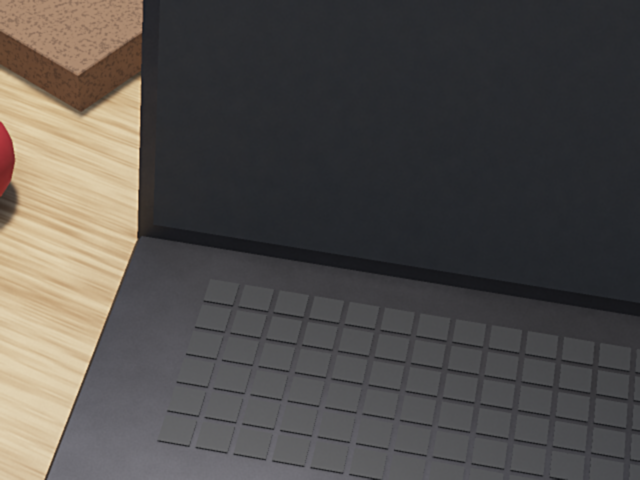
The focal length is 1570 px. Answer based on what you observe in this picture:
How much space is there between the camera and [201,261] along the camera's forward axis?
0.855 m

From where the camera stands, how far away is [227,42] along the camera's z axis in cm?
79.8

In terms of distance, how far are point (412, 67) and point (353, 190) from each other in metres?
0.079

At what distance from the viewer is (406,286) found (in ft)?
2.781

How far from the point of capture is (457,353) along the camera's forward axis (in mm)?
814

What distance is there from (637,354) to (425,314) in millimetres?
112

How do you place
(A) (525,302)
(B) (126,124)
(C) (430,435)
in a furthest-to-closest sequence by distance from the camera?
(B) (126,124) → (A) (525,302) → (C) (430,435)

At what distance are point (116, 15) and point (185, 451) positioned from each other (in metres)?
0.328

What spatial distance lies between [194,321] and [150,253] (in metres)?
0.056

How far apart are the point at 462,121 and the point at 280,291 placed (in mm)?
135

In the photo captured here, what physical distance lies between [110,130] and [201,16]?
17.3 cm

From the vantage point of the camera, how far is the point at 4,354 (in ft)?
2.685

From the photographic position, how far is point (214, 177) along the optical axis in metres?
0.839

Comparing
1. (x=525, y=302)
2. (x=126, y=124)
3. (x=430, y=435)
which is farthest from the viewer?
(x=126, y=124)

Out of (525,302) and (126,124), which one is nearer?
(525,302)

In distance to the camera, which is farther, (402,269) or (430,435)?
(402,269)

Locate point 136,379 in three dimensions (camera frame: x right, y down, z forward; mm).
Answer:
(-93, 70, 795)

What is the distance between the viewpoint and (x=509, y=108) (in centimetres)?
79.0

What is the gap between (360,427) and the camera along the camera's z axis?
777 mm

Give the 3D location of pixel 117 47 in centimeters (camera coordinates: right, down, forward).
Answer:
(-12.3, -11.7, 95.5)

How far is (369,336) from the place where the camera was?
0.820 meters

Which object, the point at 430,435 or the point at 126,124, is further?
the point at 126,124

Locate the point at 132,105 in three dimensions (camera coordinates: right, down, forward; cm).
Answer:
(-11.5, -8.2, 96.3)
